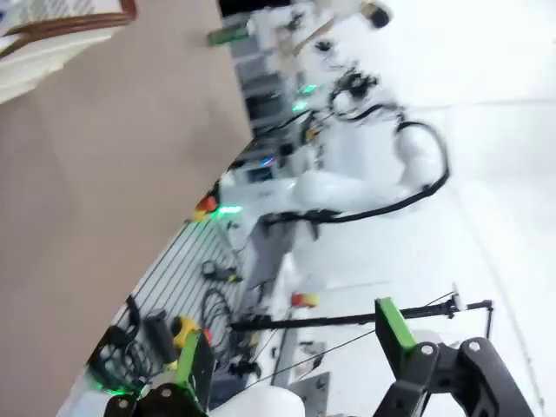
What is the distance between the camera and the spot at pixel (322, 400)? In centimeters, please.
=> 111.3
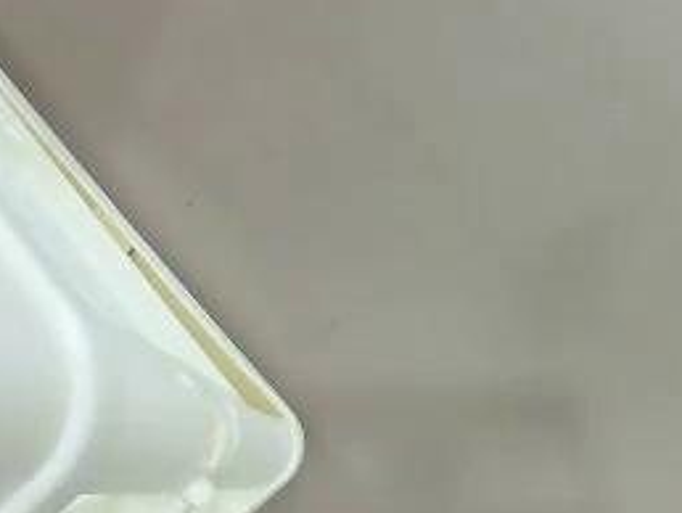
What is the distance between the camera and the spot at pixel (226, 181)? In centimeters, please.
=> 26.8
